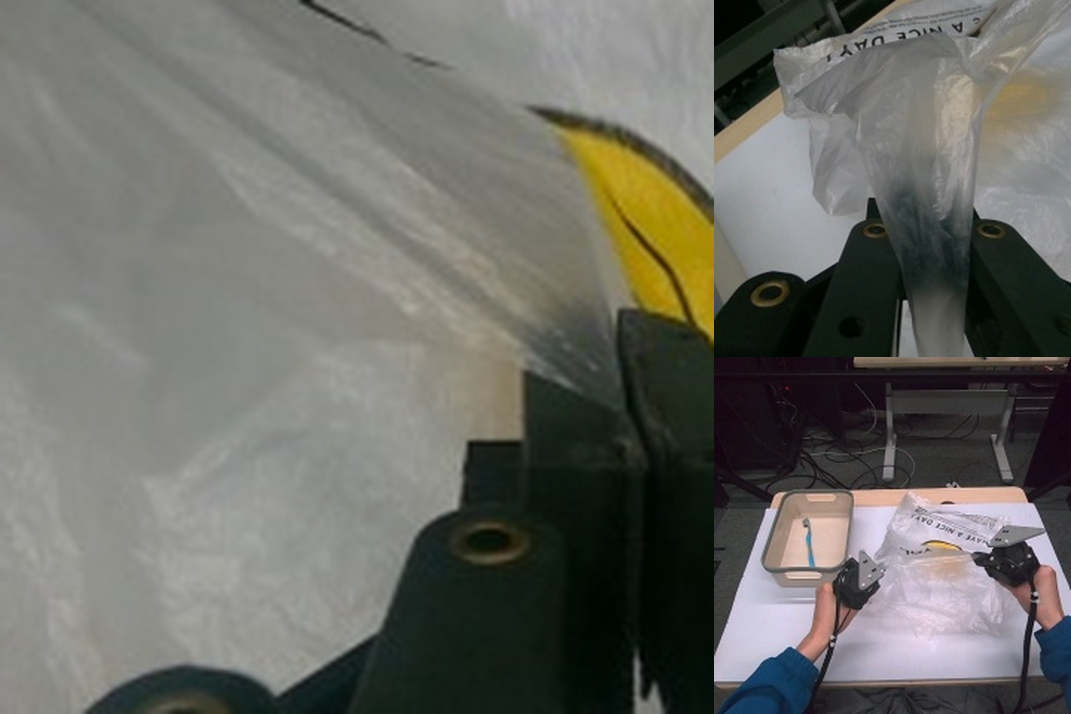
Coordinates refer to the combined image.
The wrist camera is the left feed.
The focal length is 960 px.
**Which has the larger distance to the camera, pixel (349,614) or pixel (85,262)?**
Pixel (85,262)

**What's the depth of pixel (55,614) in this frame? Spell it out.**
Twenty-four centimetres

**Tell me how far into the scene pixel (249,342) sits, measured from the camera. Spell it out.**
Twenty-seven centimetres

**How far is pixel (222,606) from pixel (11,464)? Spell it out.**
Seven centimetres

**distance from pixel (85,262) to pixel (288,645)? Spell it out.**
Twelve centimetres

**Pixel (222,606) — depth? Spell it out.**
Twenty-four centimetres

